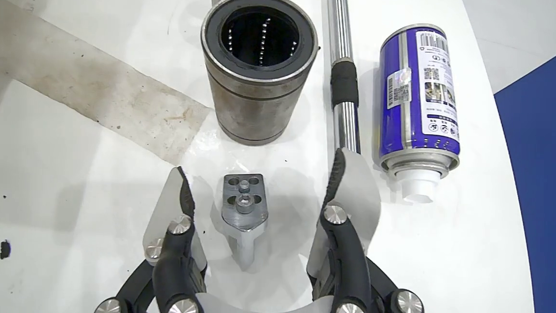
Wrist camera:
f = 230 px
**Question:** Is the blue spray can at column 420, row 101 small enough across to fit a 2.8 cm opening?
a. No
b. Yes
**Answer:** a. No

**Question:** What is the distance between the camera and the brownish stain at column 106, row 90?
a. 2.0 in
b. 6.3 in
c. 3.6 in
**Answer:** b. 6.3 in

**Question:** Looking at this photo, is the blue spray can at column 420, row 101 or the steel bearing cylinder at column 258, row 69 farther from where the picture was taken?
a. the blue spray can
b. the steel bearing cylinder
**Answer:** a. the blue spray can

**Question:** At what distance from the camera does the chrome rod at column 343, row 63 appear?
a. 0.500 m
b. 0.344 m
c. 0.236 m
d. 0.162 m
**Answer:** d. 0.162 m

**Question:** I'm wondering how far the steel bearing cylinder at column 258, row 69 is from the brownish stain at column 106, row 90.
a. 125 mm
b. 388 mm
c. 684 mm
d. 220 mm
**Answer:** a. 125 mm

